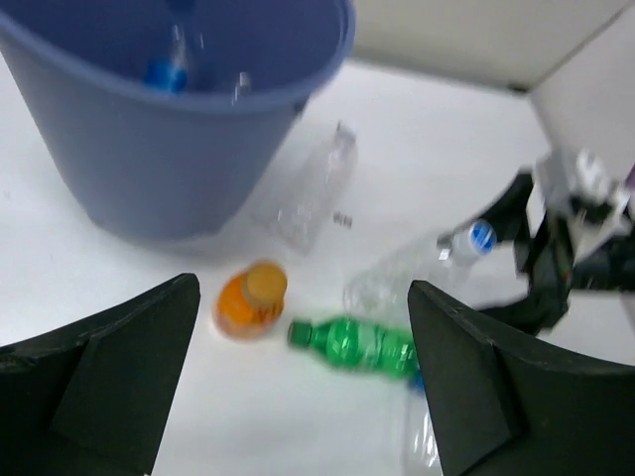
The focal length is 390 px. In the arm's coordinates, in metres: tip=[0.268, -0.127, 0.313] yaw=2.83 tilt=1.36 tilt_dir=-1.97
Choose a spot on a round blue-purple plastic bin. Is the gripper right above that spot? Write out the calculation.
Round blue-purple plastic bin: pixel (160, 166)
Going straight down, the gripper lands at: (196, 378)
Gap right in the picture ~ -0.066 m
Gap up in the picture ~ 0.112 m
Picture right, in the arm's axes = (cos(yaw), sin(yaw)) = (cos(2.83), sin(2.83)) = (-0.952, 0.307)
Picture up, in the arm's axes = (-sin(yaw), cos(yaw)) = (-0.307, -0.952)
Move = gap right * picture right + gap up * picture up = -0.066 * (-0.952, 0.307) + 0.112 * (-0.307, -0.952) = (0.028, -0.127) m
Goal = tip + move = (0.268, -0.127) + (0.028, -0.127) = (0.296, -0.254) m
Distance to move = sqrt(0.028**2 + (-0.127)**2) = 0.130 m
Lined up (within 0.02 m)? 0.130 >= 0.02, so no
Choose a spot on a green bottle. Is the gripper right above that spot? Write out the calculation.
Green bottle: pixel (353, 344)
Going straight down, the gripper lands at: (196, 378)
Gap right in the picture ~ 0.152 m
Gap up in the picture ~ 0.036 m
Picture right, in the arm's axes = (cos(yaw), sin(yaw)) = (cos(2.83), sin(2.83)) = (-0.952, 0.307)
Picture up, in the arm's axes = (-sin(yaw), cos(yaw)) = (-0.307, -0.952)
Move = gap right * picture right + gap up * picture up = 0.152 * (-0.952, 0.307) + 0.036 * (-0.307, -0.952) = (-0.156, 0.012) m
Goal = tip + move = (0.268, -0.127) + (-0.156, 0.012) = (0.112, -0.115) m
Distance to move = sqrt((-0.156)**2 + 0.012**2) = 0.156 m
Lined up (within 0.02 m)? 0.156 >= 0.02, so no
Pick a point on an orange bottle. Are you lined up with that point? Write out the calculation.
Orange bottle: pixel (250, 304)
Going straight down, the gripper lands at: (196, 378)
Gap right in the picture ~ 0.028 m
Gap up in the picture ~ 0.053 m
Picture right, in the arm's axes = (cos(yaw), sin(yaw)) = (cos(2.83), sin(2.83)) = (-0.952, 0.307)
Picture up, in the arm's axes = (-sin(yaw), cos(yaw)) = (-0.307, -0.952)
Move = gap right * picture right + gap up * picture up = 0.028 * (-0.952, 0.307) + 0.053 * (-0.307, -0.952) = (-0.043, -0.042) m
Goal = tip + move = (0.268, -0.127) + (-0.043, -0.042) = (0.225, -0.169) m
Distance to move = sqrt((-0.043)**2 + (-0.042)**2) = 0.060 m
Lined up (within 0.02 m)? 0.060 >= 0.02, so no
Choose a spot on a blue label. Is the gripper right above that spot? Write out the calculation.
Blue label: pixel (481, 235)
Going straight down, the gripper lands at: (196, 378)
Gap right in the picture ~ 0.199 m
Gap up in the picture ~ 0.105 m
Picture right, in the arm's axes = (cos(yaw), sin(yaw)) = (cos(2.83), sin(2.83)) = (-0.952, 0.307)
Picture up, in the arm's axes = (-sin(yaw), cos(yaw)) = (-0.307, -0.952)
Move = gap right * picture right + gap up * picture up = 0.199 * (-0.952, 0.307) + 0.105 * (-0.307, -0.952) = (-0.222, -0.039) m
Goal = tip + move = (0.268, -0.127) + (-0.222, -0.039) = (0.046, -0.166) m
Distance to move = sqrt((-0.222)**2 + (-0.039)**2) = 0.225 m
Lined up (within 0.02 m)? 0.225 >= 0.02, so no
